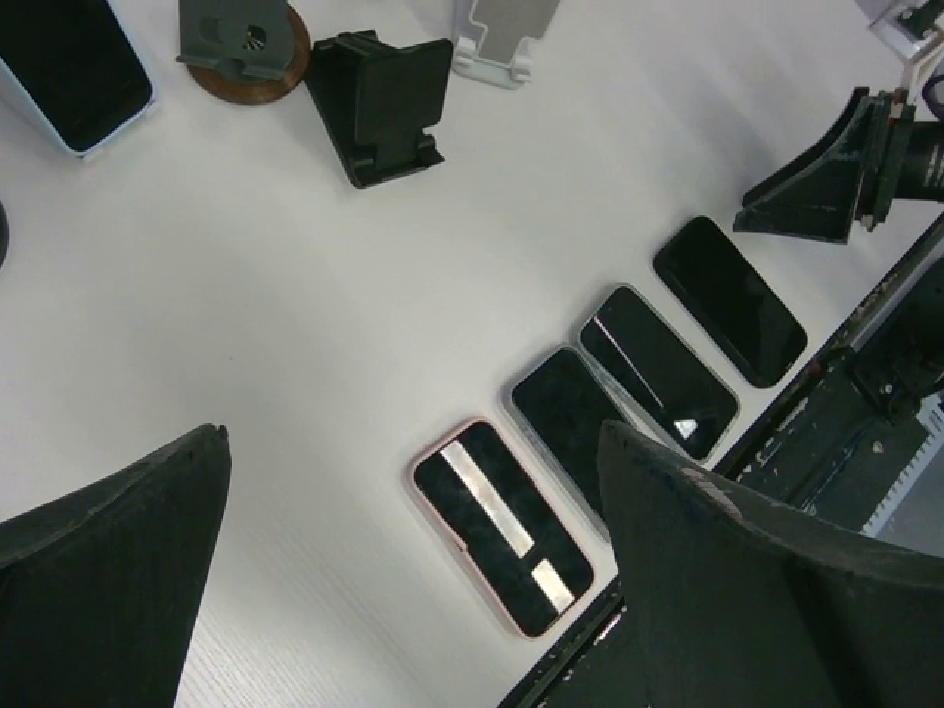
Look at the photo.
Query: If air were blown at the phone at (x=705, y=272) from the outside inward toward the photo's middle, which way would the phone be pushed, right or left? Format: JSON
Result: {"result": "left"}
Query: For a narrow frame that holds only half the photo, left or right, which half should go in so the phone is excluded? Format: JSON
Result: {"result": "left"}
